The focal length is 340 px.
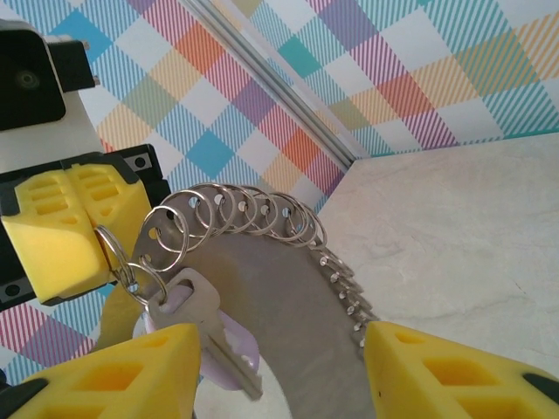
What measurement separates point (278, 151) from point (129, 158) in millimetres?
712

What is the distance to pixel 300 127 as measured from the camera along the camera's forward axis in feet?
3.011

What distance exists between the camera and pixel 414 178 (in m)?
0.677

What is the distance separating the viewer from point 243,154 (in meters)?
0.853

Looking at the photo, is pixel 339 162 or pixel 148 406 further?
pixel 339 162

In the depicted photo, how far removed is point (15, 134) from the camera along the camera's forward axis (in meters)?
0.161

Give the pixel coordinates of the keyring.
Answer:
(253,209)

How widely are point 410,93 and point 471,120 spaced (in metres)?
0.116

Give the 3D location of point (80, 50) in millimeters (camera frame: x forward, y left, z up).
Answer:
(167, 96, 79)

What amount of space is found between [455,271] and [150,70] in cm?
71.7

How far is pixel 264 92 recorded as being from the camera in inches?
34.26

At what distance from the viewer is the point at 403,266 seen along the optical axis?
544mm

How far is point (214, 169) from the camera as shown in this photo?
82.4 centimetres

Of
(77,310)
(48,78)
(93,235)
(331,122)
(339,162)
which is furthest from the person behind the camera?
(339,162)

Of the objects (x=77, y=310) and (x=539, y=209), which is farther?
(x=77, y=310)

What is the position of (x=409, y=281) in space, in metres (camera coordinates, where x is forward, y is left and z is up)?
(0.518, -0.203, -0.107)

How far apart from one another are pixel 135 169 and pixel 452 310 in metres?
0.415

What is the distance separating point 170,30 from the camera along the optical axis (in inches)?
30.29
